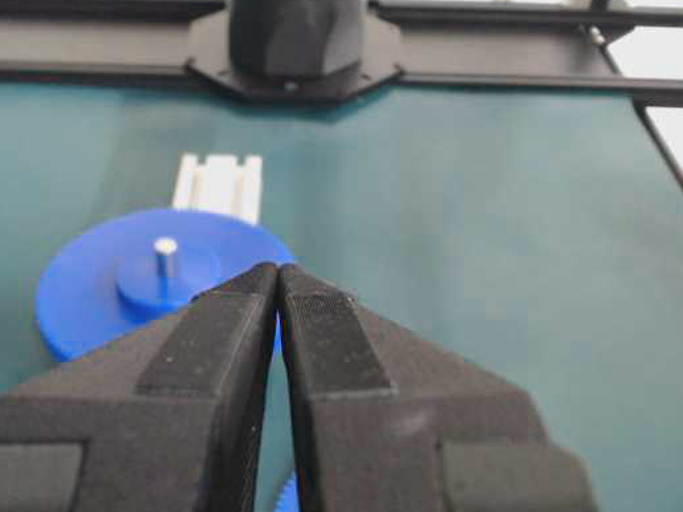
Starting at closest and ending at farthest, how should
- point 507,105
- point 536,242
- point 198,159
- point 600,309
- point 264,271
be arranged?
point 264,271, point 600,309, point 536,242, point 198,159, point 507,105

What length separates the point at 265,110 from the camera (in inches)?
33.30

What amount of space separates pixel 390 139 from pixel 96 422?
0.728m

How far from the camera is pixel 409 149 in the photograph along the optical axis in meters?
0.788

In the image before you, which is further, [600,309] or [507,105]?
[507,105]

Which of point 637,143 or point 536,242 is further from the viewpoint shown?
point 637,143

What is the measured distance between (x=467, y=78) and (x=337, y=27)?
16.4 centimetres

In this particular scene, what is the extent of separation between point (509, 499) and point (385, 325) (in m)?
0.047

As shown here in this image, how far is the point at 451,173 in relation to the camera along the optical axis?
2.466 ft

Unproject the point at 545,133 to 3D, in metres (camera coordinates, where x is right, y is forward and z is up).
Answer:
(0.197, 0.826, 0.119)

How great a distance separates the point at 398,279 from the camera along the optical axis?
0.616 metres

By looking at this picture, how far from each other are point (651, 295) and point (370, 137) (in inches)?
12.09

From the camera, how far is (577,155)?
78.9 cm

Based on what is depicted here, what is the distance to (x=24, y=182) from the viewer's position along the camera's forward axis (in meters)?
0.713

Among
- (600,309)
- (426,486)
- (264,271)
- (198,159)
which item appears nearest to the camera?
(426,486)

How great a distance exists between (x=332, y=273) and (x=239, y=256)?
0.105 meters

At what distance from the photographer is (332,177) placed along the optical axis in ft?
2.417

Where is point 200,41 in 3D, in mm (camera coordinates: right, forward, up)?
(-153, 912, 234)

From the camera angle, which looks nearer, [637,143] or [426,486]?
[426,486]

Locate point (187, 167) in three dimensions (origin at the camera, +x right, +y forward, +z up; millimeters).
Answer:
(-134, 730, 77)

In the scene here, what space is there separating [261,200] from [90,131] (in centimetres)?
21.1

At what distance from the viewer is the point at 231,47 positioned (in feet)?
2.829

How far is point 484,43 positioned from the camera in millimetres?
996
